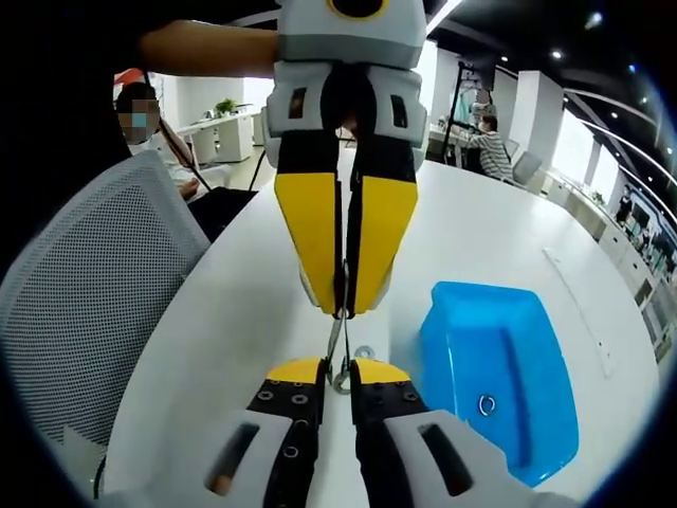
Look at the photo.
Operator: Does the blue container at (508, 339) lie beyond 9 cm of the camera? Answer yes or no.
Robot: yes
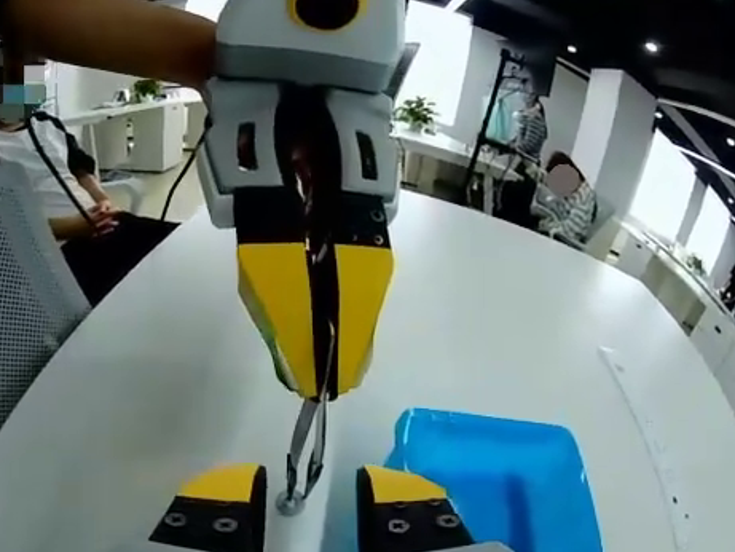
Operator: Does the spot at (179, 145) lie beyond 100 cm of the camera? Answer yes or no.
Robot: yes
